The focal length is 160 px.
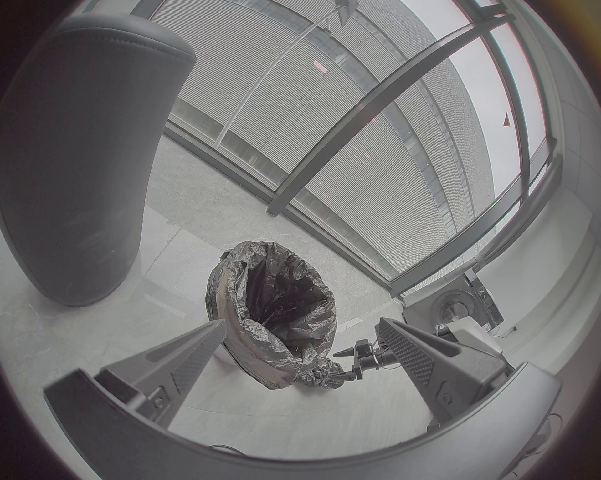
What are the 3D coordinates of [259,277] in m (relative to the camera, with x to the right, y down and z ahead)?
(-0.084, 0.072, 0.310)

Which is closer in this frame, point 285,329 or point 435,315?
point 285,329

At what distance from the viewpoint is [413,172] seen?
845mm

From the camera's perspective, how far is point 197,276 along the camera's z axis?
0.41m

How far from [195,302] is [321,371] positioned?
0.41 m

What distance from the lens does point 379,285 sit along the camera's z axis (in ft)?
4.70

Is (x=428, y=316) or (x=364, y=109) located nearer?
(x=364, y=109)

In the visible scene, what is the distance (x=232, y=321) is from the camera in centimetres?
18.2

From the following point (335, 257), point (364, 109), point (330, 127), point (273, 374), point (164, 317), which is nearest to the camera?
point (273, 374)

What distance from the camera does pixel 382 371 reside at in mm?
691

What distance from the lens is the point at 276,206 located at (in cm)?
86.4

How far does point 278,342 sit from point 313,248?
31.06 inches

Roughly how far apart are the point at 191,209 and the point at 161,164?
0.28 meters

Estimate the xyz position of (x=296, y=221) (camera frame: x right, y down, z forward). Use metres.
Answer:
(-0.034, -0.118, 0.998)

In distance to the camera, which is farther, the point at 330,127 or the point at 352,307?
the point at 352,307

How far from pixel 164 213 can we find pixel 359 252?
1.26 metres

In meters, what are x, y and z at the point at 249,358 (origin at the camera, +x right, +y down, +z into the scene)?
(-0.068, 0.154, 0.178)

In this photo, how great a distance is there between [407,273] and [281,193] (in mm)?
1497

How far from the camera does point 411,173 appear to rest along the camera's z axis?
0.85m

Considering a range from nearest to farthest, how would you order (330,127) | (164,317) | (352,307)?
1. (164,317)
2. (330,127)
3. (352,307)

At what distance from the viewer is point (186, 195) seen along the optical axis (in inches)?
21.07

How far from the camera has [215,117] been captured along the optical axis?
0.66m

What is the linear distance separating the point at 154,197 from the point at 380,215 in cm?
122.3
